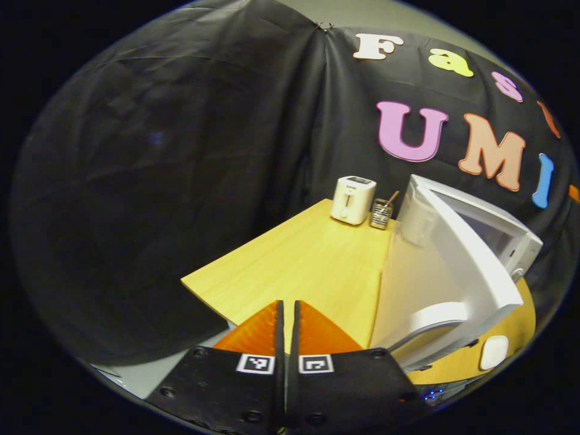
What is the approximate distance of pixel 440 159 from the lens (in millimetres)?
570

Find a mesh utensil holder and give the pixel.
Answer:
(381, 214)

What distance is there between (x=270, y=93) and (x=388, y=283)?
28.39 inches

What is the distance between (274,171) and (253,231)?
0.300 meters

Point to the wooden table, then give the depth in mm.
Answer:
[299,266], 407 mm

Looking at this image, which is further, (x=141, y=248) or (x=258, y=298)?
(x=141, y=248)

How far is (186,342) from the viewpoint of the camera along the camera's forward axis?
611 millimetres

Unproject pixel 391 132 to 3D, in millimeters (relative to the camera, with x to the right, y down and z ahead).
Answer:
(427, -412, 662)

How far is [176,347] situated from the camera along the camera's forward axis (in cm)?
56.0

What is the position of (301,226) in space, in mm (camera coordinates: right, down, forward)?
(34, 32, 585)

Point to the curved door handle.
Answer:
(432, 320)

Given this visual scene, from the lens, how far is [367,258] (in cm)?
45.5

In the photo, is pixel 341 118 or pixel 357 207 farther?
pixel 341 118

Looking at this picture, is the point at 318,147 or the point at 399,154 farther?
the point at 318,147

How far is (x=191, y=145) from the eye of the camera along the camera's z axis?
1.397 ft

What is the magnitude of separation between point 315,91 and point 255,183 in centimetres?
55.7

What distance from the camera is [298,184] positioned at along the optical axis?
2.966 feet

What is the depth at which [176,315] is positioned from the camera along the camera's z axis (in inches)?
21.55

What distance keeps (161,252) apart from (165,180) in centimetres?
23.2

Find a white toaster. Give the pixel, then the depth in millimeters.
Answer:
[352, 199], 604 millimeters

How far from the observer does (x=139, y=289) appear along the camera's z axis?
0.413m

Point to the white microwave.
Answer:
[510,235]
